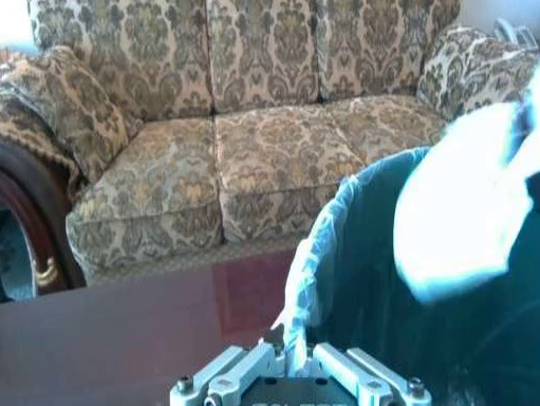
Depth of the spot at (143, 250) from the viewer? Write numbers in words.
One hundred twenty-three centimetres.
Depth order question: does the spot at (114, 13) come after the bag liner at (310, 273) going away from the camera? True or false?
True.
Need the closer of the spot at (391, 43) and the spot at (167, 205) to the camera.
The spot at (167, 205).
